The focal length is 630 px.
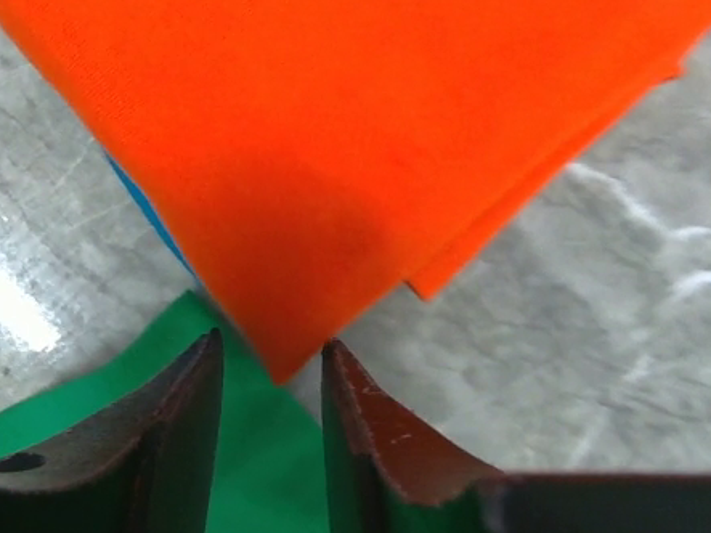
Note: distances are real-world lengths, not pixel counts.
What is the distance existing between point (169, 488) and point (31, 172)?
0.108m

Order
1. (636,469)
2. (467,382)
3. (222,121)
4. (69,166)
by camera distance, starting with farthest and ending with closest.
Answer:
(636,469) > (467,382) > (69,166) > (222,121)

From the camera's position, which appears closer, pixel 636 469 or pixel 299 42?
pixel 299 42

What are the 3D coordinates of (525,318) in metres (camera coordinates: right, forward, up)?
(0.050, 0.191, -0.016)

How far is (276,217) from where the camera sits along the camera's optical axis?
0.454 feet

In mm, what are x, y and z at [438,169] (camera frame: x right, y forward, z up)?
(18, 143, 22)

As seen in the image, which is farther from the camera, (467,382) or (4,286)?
(467,382)

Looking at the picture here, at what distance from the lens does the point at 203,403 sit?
11.2 cm

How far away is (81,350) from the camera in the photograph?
0.165 meters

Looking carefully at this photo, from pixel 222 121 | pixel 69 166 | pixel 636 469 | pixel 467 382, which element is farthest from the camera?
pixel 636 469

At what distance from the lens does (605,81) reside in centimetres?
14.6

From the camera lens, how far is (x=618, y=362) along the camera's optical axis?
200mm

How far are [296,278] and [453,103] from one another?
0.052 metres

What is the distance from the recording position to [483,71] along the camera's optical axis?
0.141 m

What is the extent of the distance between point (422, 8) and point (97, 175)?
9.0 centimetres

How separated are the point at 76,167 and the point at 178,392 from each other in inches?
3.30

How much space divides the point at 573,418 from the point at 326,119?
125 millimetres

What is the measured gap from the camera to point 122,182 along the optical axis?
0.526 ft

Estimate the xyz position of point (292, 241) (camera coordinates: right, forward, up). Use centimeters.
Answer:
(-1.4, 14.0, 0.6)

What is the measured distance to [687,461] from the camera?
0.211m

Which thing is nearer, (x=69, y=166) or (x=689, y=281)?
(x=69, y=166)

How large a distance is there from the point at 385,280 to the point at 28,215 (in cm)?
9.4

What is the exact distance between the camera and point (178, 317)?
0.166m
